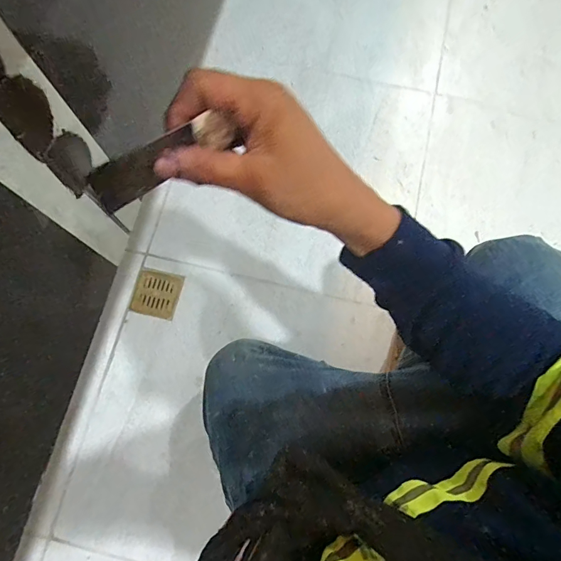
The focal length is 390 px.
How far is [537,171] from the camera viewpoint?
3.139 ft

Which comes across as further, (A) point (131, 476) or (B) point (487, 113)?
(B) point (487, 113)

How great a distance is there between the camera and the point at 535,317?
303 mm

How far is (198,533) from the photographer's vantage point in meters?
0.76

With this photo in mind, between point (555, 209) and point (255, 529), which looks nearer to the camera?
point (255, 529)

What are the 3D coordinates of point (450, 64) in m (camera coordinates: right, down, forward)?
(0.449, -0.568, 1.025)

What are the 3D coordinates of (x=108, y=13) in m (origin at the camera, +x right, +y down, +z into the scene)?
(-0.465, -0.724, 1.055)

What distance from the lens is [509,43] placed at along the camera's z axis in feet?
3.42

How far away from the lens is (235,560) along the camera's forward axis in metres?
0.36

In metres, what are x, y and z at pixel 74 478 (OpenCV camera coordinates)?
(-0.415, 0.399, 0.785)

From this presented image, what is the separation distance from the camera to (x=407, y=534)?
28.2 cm

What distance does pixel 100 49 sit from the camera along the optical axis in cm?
108.4

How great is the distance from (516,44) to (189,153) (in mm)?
1195

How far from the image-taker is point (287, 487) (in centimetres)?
36.4

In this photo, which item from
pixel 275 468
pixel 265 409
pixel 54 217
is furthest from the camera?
pixel 265 409

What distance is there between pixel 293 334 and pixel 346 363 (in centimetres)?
13.4

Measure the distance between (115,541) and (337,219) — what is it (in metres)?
0.83

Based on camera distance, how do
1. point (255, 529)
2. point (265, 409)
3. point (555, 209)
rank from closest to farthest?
point (255, 529)
point (265, 409)
point (555, 209)

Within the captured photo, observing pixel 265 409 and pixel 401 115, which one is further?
pixel 401 115

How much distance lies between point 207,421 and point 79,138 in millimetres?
511

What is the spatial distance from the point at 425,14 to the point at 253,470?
1.20m

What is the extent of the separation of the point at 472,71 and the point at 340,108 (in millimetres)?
357

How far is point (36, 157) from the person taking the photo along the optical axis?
178 millimetres
